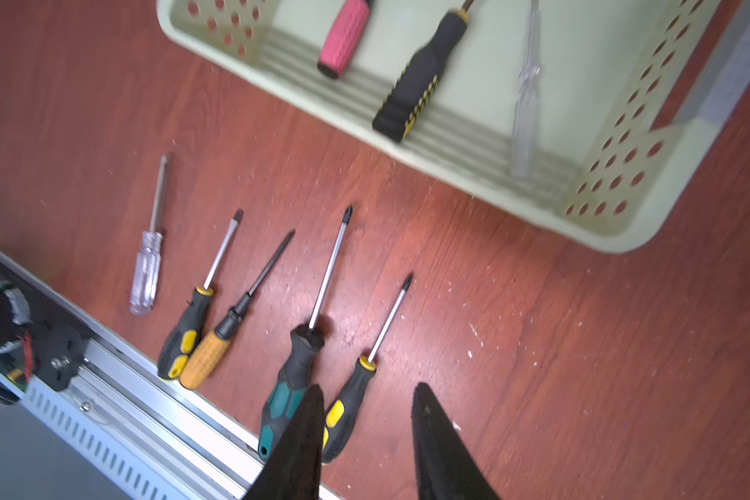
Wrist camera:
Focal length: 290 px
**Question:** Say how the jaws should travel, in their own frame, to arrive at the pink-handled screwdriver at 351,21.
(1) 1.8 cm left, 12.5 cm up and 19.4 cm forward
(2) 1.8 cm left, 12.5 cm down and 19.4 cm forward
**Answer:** (1) 1.8 cm left, 12.5 cm up and 19.4 cm forward

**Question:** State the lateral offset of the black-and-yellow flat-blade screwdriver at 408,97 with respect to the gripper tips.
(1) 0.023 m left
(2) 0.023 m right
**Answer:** (2) 0.023 m right

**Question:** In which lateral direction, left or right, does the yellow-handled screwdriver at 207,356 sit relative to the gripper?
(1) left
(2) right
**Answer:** (1) left

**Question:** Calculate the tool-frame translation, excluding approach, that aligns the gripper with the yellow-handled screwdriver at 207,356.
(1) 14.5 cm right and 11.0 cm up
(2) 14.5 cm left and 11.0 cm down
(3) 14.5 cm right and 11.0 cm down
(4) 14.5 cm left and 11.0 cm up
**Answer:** (2) 14.5 cm left and 11.0 cm down

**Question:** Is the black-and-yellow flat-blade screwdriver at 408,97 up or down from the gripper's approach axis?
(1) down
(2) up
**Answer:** (2) up

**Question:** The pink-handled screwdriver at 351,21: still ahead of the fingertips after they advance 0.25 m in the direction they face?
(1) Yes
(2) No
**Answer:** (2) No

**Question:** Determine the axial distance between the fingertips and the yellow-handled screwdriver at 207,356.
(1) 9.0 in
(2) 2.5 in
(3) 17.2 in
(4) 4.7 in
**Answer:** (4) 4.7 in

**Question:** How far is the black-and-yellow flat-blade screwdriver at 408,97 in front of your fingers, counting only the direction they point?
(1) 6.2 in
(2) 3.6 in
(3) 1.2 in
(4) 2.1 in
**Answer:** (1) 6.2 in

